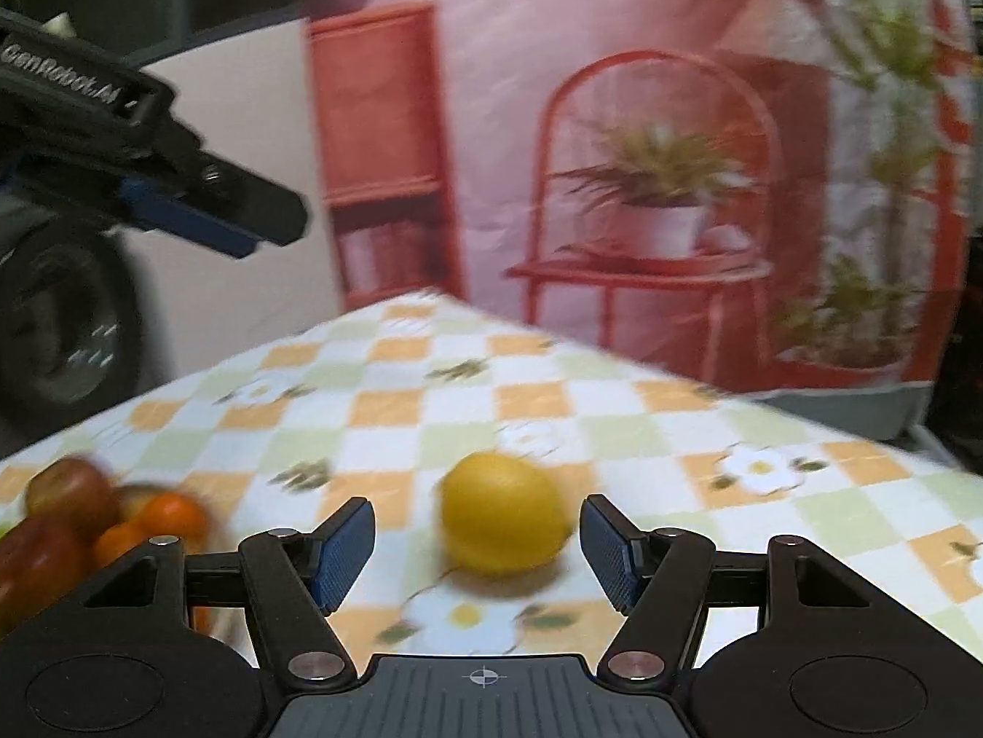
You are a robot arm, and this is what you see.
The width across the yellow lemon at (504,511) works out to 6 centimeters.
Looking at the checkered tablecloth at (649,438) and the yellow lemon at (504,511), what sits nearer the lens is the yellow lemon.
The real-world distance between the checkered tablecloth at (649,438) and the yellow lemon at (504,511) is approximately 16 centimeters.
